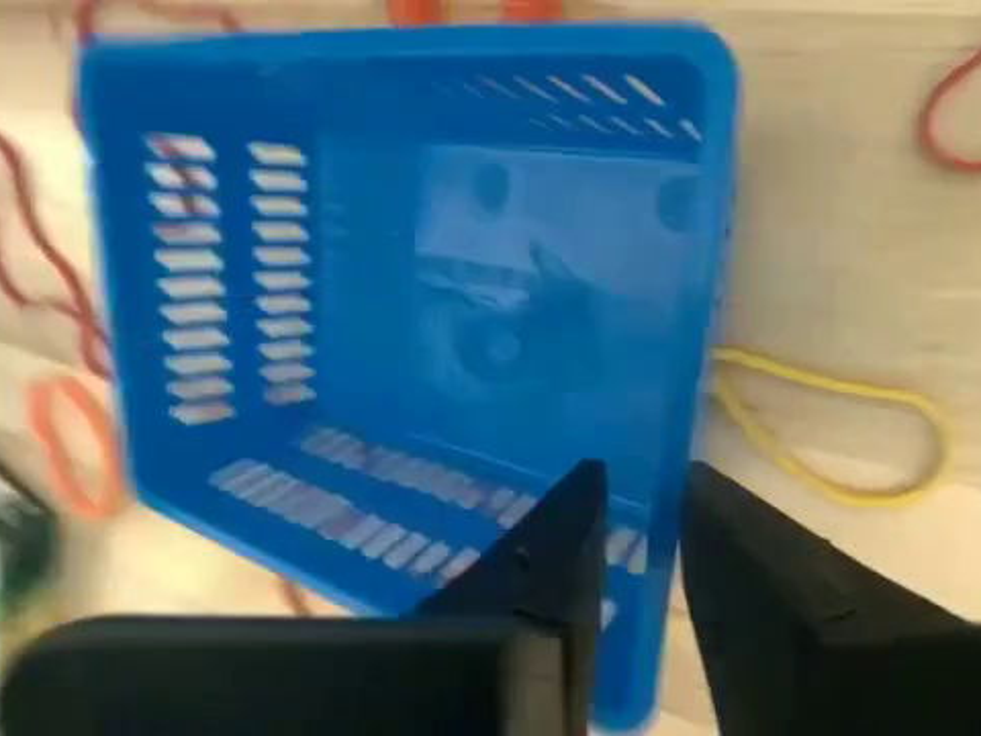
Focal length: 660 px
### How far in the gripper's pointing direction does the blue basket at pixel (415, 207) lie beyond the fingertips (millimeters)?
approximately 88 millimeters

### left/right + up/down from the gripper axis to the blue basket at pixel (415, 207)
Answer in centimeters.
5.8 centimeters left, 3.4 centimeters up

